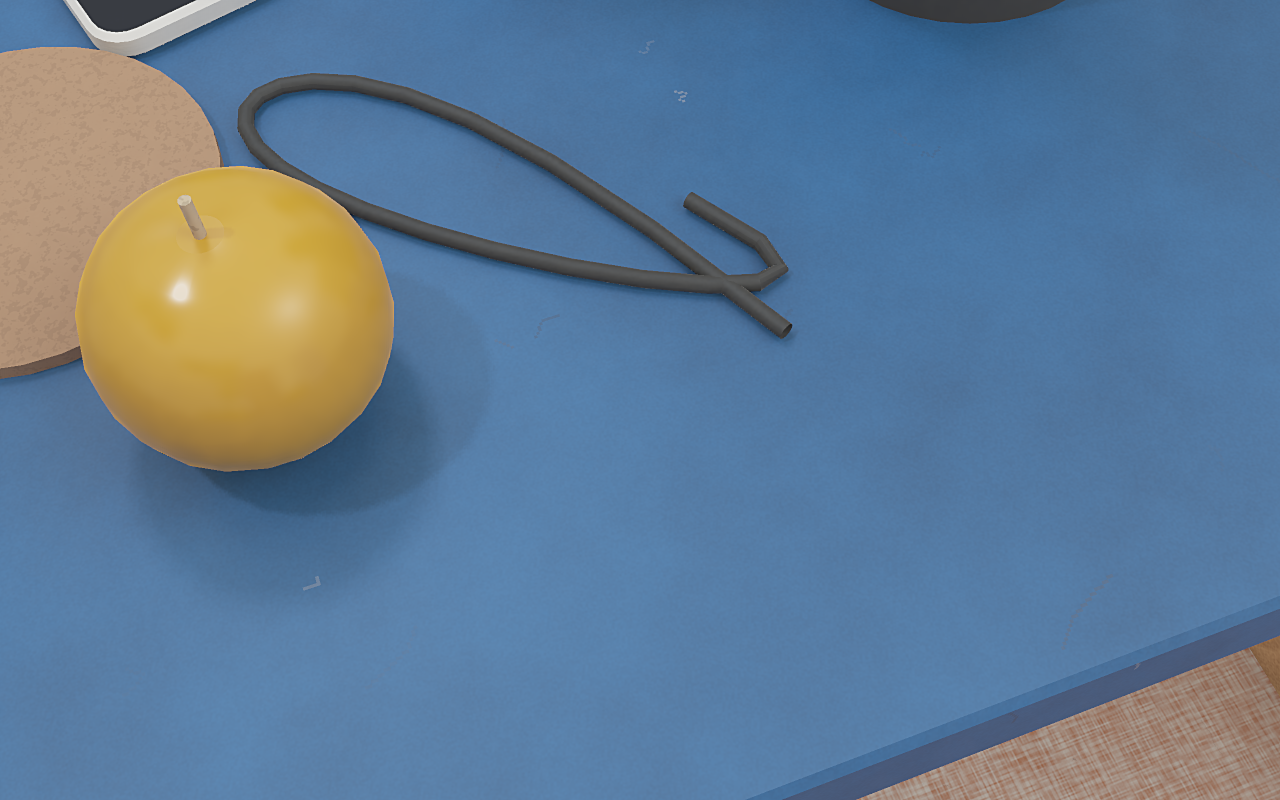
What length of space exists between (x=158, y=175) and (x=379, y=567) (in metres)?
0.118

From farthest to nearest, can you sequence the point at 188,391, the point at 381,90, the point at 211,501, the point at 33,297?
the point at 381,90 > the point at 33,297 > the point at 211,501 > the point at 188,391

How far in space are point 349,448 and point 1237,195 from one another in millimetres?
217

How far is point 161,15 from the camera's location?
35.7 centimetres

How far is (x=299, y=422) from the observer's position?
0.269m

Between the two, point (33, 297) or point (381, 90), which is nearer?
point (33, 297)

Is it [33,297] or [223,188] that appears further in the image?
[33,297]

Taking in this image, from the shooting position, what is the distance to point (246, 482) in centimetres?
29.8

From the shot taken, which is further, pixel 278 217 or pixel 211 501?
pixel 211 501

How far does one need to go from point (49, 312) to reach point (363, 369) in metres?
0.091

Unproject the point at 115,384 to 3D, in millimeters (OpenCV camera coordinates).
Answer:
(-99, -3, 263)

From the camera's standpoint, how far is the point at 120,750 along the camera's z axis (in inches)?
10.61

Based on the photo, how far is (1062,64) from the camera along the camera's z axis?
356mm

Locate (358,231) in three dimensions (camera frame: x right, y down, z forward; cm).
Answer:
(-5.6, -3.4, 28.0)

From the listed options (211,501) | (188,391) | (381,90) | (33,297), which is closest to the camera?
(188,391)

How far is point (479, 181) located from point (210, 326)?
0.101 metres

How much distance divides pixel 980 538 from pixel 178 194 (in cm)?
17.4

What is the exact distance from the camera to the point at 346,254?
271mm

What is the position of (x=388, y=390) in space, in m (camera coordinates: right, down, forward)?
(-0.056, -0.002, 0.310)

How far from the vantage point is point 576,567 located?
288 mm

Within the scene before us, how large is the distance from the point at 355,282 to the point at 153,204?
4.1 centimetres

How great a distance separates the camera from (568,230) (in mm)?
331

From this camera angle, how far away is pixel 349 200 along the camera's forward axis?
0.331 meters
